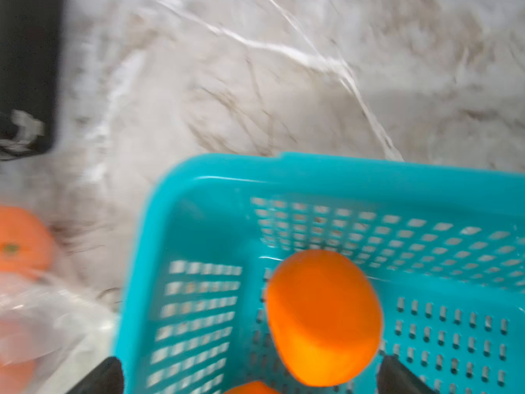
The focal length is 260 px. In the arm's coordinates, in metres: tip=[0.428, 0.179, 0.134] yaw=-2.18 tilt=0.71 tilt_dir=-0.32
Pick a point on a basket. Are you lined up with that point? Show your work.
Basket: at (492, 257)
Spot straight below the gripper: (274, 338)
Error right in the picture ≈ 0.113 m
Error up in the picture ≈ 0.041 m
Picture right, in the arm's axes = (cos(yaw), sin(yaw)) = (cos(-2.18), sin(-2.18)) = (-0.572, -0.820)
Picture up, in the arm's axes = (-sin(yaw), cos(yaw)) = (0.820, -0.572)
Move = error right × picture right + error up × picture up = 0.113 × (-0.572, -0.820) + 0.041 × (0.820, -0.572) = (-0.031, -0.116) m
Target = tip + move = (0.428, 0.179) + (-0.031, -0.116) = (0.397, 0.063) m
Length of the move = √((-0.031)² + (-0.116)²) = 0.120 m
Lined up (within 0.02 m)? 0.120 ≥ 0.02, so no
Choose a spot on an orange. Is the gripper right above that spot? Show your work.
Orange: at (324, 311)
Spot straight below the gripper: (274, 338)
Error right in the picture ≈ 0.028 m
Error up in the picture ≈ 0.016 m
Picture right, in the arm's axes = (cos(yaw), sin(yaw)) = (cos(-2.18), sin(-2.18)) = (-0.572, -0.820)
Picture up, in the arm's axes = (-sin(yaw), cos(yaw)) = (0.820, -0.572)
Move = error right × picture right + error up × picture up = 0.028 × (-0.572, -0.820) + 0.016 × (0.820, -0.572) = (-0.003, -0.032) m
Target = tip + move = (0.428, 0.179) + (-0.003, -0.032) = (0.425, 0.147) m
Length of the move = √((-0.003)² + (-0.032)²) = 0.032 m
Lined up (within 0.02 m)? 0.032 ≥ 0.02, so no
